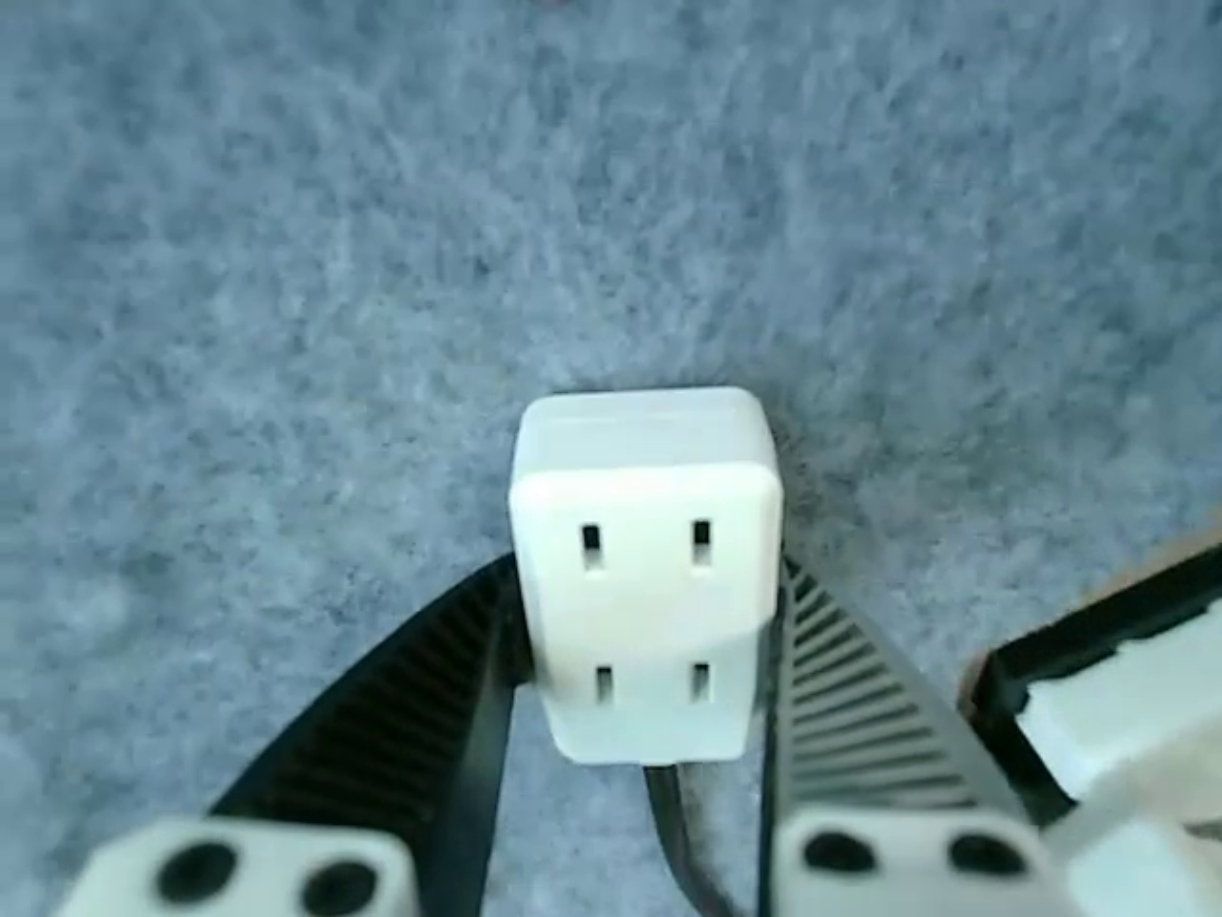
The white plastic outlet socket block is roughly 3.1cm across.
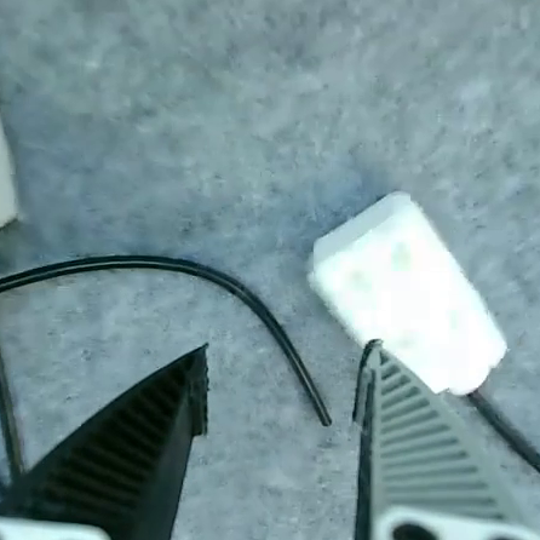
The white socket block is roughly 3.1cm across.
